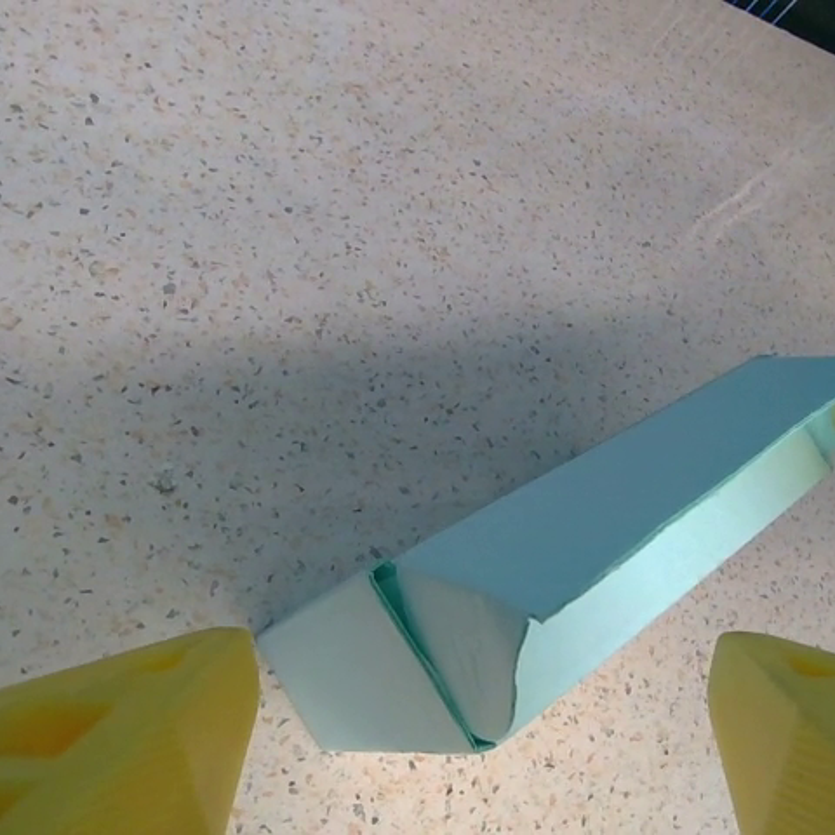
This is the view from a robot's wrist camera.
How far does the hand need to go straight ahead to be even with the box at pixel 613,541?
Roughly 3.1 centimeters
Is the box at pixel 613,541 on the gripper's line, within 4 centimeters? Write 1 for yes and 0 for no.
1
